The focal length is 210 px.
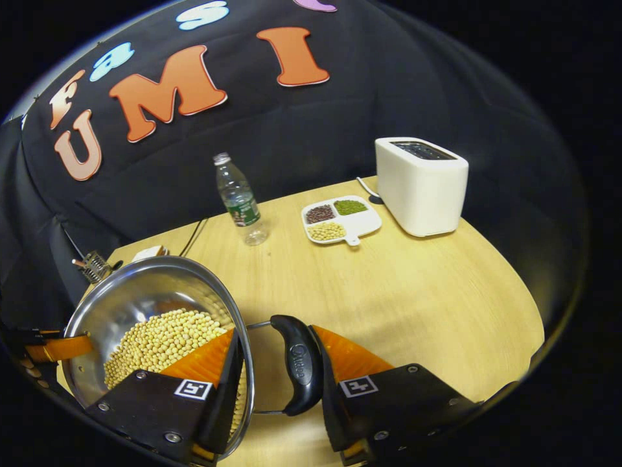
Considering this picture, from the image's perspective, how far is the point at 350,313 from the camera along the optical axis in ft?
0.876

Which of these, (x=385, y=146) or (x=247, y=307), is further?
(x=385, y=146)

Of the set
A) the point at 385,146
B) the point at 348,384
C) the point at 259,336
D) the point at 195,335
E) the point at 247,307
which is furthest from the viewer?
the point at 385,146

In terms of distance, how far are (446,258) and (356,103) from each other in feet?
1.752

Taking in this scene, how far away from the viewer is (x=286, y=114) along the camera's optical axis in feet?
1.651

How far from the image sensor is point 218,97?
421mm

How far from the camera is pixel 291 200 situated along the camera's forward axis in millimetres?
577

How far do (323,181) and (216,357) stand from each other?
2.112ft

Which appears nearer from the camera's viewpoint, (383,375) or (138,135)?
(383,375)

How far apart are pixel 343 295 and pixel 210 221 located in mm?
470

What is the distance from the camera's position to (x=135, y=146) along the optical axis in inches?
16.67

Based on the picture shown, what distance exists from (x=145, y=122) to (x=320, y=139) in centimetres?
54.8

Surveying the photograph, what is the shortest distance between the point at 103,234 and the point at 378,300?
1.020 meters

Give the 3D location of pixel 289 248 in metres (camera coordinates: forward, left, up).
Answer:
(0.411, 0.043, -0.033)

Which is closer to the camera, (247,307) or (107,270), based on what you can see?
(247,307)

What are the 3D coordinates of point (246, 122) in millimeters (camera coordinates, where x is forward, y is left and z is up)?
(496, 167, 362)

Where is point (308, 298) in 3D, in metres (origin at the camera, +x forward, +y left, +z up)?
(0.303, 0.001, -0.111)

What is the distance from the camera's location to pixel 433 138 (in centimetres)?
59.3

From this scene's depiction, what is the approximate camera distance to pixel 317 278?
334 mm

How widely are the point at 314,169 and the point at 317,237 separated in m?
0.334

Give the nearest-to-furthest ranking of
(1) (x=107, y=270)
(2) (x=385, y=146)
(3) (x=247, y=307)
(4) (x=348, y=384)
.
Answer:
(4) (x=348, y=384) → (3) (x=247, y=307) → (2) (x=385, y=146) → (1) (x=107, y=270)

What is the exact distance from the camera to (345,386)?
0.063 metres

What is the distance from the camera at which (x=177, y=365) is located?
0.068m
